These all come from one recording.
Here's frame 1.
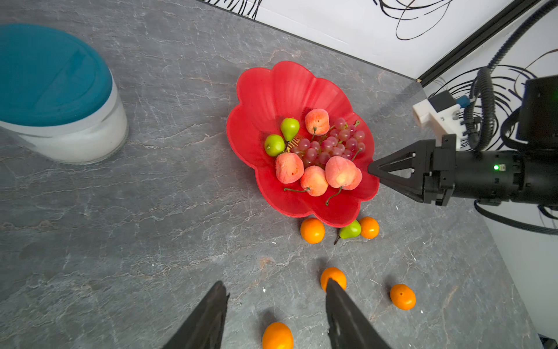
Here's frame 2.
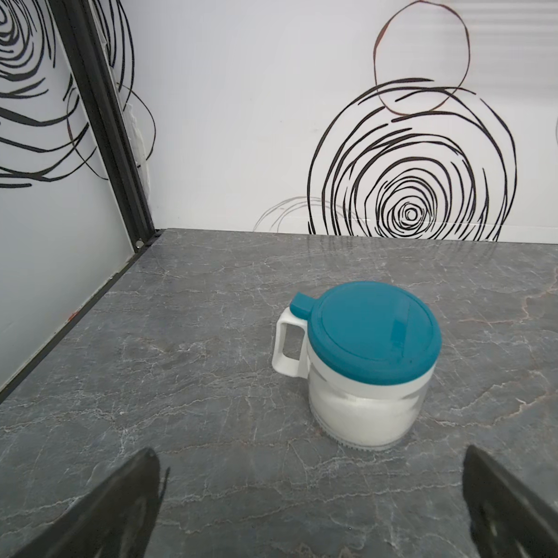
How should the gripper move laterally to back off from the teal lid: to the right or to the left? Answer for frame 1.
right
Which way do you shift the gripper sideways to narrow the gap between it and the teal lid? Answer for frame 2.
right
